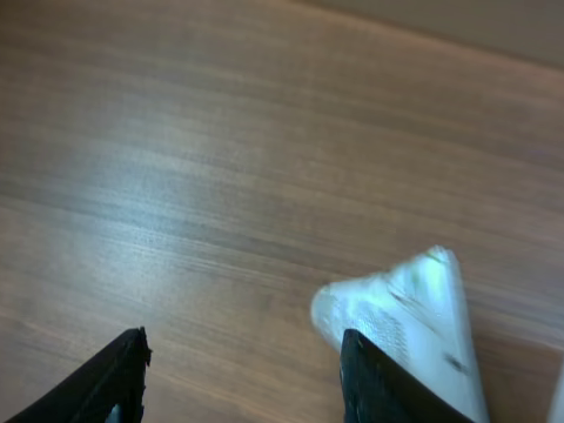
- the point at [237, 86] range from camera: 36.4 cm
- camera depth of the point at [141, 313]: 32.4 cm
- less depth (the point at [116, 373] vs the point at [430, 126]): the point at [116, 373]
